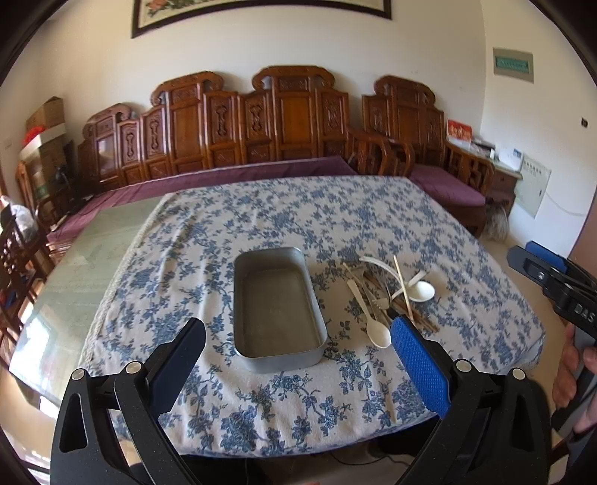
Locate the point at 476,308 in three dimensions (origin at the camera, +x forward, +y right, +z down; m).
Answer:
(0.350, 0.359, 0.110)

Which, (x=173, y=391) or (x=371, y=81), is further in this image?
(x=371, y=81)

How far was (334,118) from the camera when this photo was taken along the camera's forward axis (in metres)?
1.270

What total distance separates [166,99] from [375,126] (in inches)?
55.55

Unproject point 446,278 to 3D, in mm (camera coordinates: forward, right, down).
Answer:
(419, 320, 53)

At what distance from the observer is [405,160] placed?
1008 millimetres

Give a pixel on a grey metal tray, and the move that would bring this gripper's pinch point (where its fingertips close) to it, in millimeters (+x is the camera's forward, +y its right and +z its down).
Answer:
[278, 306], offset (247, -33, 53)

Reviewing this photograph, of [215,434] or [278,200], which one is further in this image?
[278,200]

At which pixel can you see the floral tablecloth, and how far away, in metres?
(261, 219), 0.594 metres

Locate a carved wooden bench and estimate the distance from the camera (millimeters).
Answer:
[243, 126], 1238 millimeters

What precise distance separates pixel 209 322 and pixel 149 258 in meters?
0.268

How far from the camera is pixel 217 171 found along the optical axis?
125.6 centimetres

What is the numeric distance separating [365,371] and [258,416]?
15.8 centimetres

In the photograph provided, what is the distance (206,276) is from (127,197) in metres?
1.117

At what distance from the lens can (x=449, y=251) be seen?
48.8cm

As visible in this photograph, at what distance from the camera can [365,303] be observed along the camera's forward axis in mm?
373

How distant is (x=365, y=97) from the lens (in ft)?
3.985

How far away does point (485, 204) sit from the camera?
3.311ft

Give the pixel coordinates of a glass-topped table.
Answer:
[85,253]

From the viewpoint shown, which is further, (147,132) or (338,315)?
(147,132)

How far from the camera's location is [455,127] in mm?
1293
